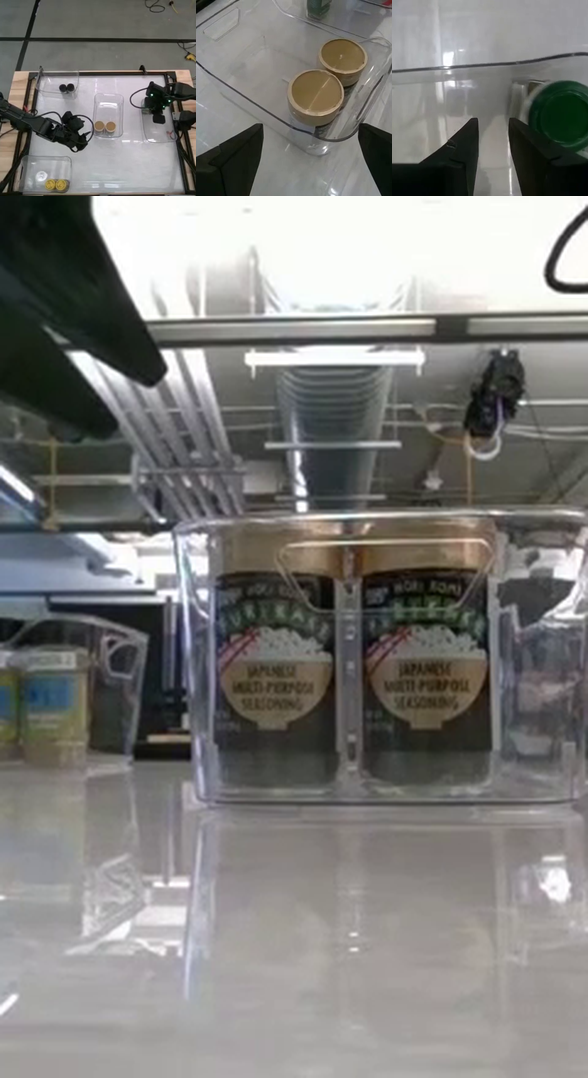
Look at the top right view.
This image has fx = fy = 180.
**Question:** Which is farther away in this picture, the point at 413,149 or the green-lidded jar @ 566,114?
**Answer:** The point at 413,149.

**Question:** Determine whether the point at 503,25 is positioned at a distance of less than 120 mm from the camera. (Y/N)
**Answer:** N.

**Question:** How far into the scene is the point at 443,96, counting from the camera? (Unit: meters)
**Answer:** Its depth is about 0.22 m.

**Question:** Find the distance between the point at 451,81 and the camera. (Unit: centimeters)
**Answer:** Maybe 21 cm.

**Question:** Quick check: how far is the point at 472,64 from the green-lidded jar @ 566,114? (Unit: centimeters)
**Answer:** About 13 cm apart.

